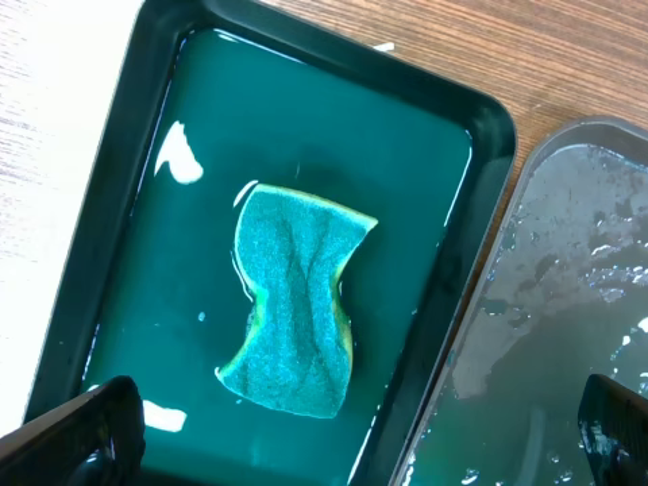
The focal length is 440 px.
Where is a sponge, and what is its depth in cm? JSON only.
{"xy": [290, 317], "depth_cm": 22.8}
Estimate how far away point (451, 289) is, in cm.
24.6
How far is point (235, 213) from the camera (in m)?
0.247
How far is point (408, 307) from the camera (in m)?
0.265
